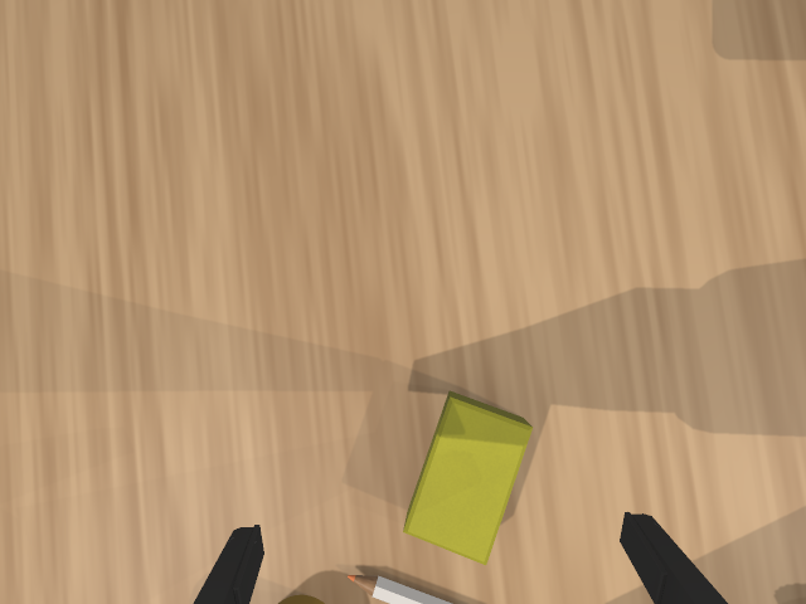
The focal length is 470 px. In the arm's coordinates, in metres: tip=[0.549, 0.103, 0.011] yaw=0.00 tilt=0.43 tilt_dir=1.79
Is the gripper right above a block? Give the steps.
Block: pixel (467, 477)
Where the gripper would land: (443, 481)
Gap right in the picture ≈ 0.008 m
Gap up in the picture ≈ 0.001 m
Picture right, in the arm's axes = (cos(yaw), sin(yaw)) = (cos(0.00), sin(0.00)) = (1.000, 0.000)
Picture up, in the arm's axes = (-sin(yaw), cos(yaw)) = (0.000, 1.000)
Move = gap right × picture right + gap up × picture up = 0.008 × (1.000, 0.000) + 0.001 × (0.000, 1.000) = (0.008, 0.001) m
New position = tip + move = (0.549, 0.103) + (0.008, 0.001) = (0.557, 0.104) m
Length of the move = √(0.008² + 0.001²) = 0.008 m
Lined up (within 0.02 m)? 0.008 < 0.02, so yes
